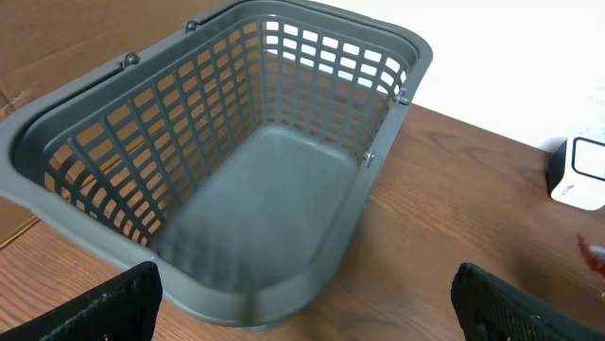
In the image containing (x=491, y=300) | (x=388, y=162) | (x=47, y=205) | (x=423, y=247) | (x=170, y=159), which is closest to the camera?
(x=491, y=300)

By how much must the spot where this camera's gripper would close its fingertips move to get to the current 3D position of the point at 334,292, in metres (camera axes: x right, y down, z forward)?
(0.044, 0.147, 0.361)

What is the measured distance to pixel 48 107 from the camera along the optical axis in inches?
10.97

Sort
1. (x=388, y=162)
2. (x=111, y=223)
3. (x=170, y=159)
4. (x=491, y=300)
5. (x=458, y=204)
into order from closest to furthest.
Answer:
(x=491, y=300)
(x=111, y=223)
(x=170, y=159)
(x=458, y=204)
(x=388, y=162)

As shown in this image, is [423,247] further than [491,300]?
Yes

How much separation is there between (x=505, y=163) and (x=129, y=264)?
717 millimetres

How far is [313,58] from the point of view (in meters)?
0.504

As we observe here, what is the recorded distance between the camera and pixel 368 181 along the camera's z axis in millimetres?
251

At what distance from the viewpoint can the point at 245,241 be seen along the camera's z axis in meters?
0.482

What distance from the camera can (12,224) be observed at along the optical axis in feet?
1.612

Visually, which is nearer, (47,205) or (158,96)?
(47,205)

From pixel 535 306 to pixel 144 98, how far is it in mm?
410

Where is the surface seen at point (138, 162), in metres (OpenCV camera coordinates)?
(-0.217, -0.011, 0.397)

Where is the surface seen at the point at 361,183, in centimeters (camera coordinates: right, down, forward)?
(4.6, 1.0, 24.9)

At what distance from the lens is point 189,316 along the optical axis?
16.62 inches

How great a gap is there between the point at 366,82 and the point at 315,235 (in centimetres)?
26.5

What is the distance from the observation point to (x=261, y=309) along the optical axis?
0.583ft

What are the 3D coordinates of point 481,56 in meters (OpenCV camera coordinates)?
(0.367, -0.237, 0.633)

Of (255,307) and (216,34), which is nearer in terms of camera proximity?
(255,307)

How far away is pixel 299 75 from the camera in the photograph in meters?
0.540

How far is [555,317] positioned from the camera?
0.062 metres

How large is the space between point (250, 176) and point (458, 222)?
1.263 feet

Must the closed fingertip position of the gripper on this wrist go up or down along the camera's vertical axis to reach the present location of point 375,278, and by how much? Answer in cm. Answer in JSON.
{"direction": "down", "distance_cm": 13.3}

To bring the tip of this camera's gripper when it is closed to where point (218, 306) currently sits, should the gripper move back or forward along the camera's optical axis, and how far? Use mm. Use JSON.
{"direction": "forward", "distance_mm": 83}

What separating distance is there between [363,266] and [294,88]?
1.089 ft

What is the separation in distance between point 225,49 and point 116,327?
455mm

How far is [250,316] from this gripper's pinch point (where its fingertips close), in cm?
9.9
